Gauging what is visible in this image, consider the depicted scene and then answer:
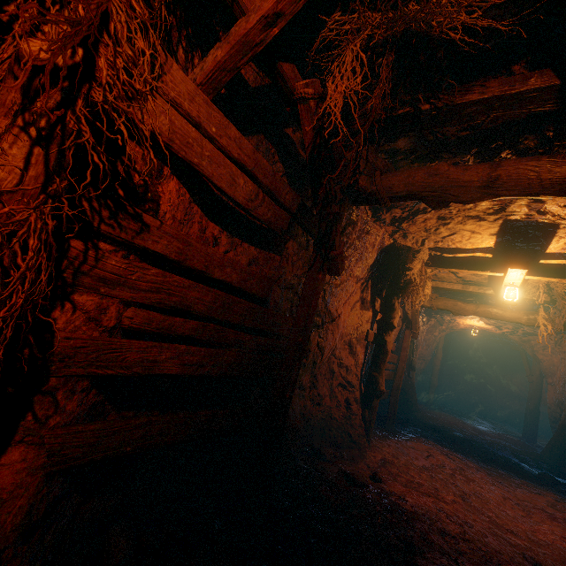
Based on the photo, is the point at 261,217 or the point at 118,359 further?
the point at 261,217

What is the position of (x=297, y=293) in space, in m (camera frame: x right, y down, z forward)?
(0.20, 0.14, 3.86)

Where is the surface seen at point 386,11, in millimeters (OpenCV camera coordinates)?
(766, -1998, 2086)

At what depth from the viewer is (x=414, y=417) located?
34.4 ft

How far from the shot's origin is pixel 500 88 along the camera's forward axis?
2.28m

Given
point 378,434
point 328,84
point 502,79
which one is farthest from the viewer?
point 378,434

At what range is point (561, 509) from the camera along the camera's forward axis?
5.26 metres

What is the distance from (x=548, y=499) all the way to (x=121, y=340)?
27.2ft

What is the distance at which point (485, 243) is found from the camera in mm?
5488

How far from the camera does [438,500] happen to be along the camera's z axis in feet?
13.8

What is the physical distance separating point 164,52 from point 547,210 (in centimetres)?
484

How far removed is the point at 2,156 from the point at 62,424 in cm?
141

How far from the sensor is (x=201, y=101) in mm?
2000

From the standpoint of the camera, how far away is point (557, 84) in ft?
6.85

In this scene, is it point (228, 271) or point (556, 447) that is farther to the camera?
point (556, 447)

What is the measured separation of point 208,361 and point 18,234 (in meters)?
1.67

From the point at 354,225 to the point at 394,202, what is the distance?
5.58ft

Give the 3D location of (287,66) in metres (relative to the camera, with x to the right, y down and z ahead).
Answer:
(0.04, -1.76, 2.30)

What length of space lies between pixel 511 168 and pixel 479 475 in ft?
21.7

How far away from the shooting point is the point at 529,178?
2.51 meters

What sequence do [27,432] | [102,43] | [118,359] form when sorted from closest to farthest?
[102,43] → [27,432] → [118,359]

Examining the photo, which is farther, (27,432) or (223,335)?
(223,335)

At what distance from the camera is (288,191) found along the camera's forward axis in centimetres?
297
